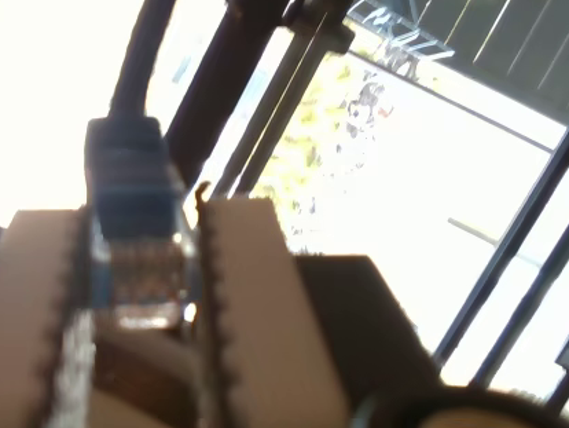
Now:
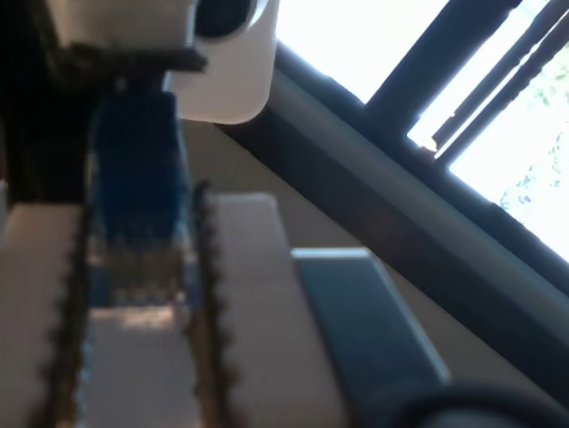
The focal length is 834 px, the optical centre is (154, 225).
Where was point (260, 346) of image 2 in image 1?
moved
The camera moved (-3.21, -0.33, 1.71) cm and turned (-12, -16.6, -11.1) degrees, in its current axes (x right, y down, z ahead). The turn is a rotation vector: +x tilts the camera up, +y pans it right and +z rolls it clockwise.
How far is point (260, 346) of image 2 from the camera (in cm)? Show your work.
Same point in image 1: it moved, so can't triangulate
Depth by eye ≈ 8.8 cm
